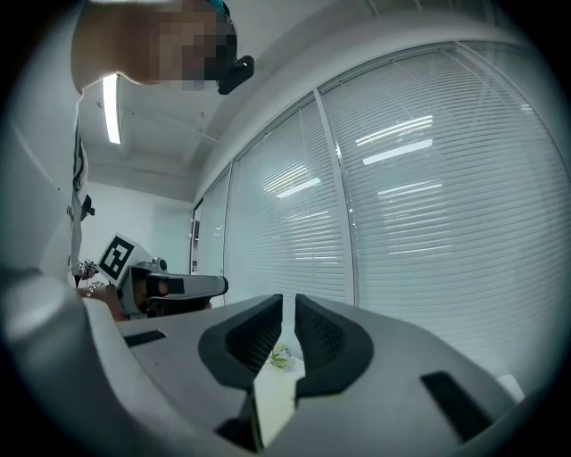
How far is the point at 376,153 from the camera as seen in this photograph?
439 millimetres

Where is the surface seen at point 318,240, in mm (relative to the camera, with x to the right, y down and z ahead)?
(136, 59, 569)

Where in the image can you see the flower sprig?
(281, 358)

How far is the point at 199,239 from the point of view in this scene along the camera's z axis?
1.899 meters

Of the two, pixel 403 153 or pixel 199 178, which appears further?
pixel 199 178

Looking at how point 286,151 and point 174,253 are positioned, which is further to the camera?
point 174,253

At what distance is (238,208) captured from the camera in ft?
3.614

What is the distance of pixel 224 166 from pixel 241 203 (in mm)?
830

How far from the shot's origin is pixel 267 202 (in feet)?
2.798

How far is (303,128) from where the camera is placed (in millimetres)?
740

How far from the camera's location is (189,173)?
2.789m

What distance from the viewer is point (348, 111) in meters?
0.537

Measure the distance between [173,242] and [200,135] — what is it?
2.177 m

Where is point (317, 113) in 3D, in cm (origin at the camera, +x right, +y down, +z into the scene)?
(18.9, -69.8, 67.7)

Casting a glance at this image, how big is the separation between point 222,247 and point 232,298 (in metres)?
0.474

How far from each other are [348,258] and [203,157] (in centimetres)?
358.1

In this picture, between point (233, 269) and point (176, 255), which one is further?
point (176, 255)

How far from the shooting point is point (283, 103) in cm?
90.7
